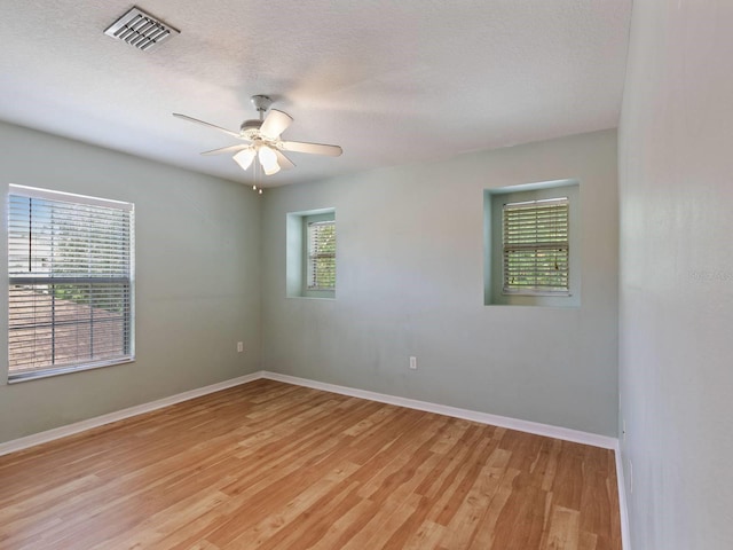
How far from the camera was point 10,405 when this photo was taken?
9.68ft

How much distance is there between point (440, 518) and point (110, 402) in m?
3.13

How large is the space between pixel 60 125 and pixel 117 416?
2565 mm

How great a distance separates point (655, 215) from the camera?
41.4 inches

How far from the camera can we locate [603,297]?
3.04 meters

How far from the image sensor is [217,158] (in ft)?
12.5

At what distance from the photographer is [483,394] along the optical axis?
3551mm

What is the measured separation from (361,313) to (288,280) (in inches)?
47.8

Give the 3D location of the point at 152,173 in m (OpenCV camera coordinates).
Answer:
(-2.18, -1.03, 3.89)

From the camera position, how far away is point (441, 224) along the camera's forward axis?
3791 mm

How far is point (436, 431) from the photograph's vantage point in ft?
10.9

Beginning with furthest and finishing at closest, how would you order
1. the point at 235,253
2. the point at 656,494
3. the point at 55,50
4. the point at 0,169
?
1. the point at 235,253
2. the point at 0,169
3. the point at 55,50
4. the point at 656,494

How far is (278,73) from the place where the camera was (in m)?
2.22

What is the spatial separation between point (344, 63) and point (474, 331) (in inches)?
99.9

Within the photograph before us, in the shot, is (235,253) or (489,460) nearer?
(489,460)

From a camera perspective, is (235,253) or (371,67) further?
(235,253)

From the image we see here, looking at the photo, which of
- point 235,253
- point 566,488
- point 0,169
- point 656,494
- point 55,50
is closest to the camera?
point 656,494

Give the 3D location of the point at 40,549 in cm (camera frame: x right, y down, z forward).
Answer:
(-163, 137, 191)

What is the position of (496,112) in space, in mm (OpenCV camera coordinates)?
(934, -1164, 2740)

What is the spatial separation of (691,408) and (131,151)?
168 inches

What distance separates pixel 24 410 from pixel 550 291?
451cm

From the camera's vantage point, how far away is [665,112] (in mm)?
910

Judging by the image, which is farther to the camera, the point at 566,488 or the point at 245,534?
the point at 566,488
